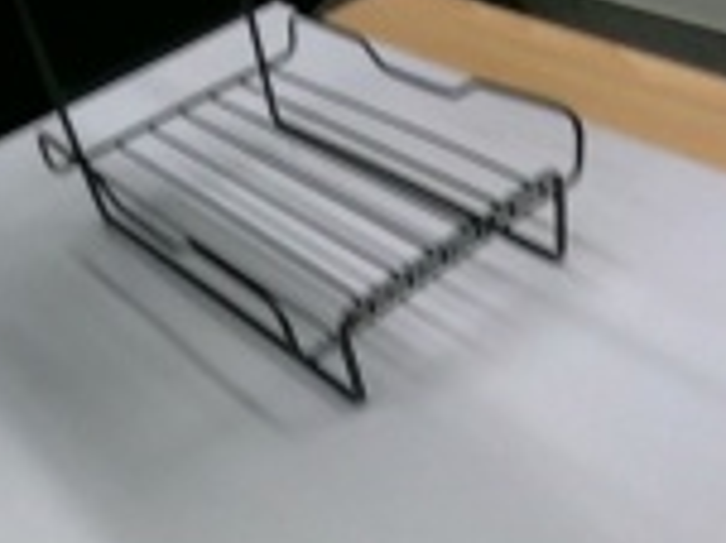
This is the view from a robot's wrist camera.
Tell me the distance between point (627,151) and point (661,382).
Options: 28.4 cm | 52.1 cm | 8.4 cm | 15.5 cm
15.5 cm
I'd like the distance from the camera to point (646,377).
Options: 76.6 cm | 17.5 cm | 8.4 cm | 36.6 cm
36.6 cm
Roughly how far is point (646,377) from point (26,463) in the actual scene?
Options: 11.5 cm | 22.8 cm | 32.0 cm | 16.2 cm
22.8 cm
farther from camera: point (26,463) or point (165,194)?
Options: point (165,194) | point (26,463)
point (165,194)
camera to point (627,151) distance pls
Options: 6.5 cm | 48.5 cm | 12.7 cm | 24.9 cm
48.5 cm
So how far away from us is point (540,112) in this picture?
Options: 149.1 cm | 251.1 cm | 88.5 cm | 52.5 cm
52.5 cm
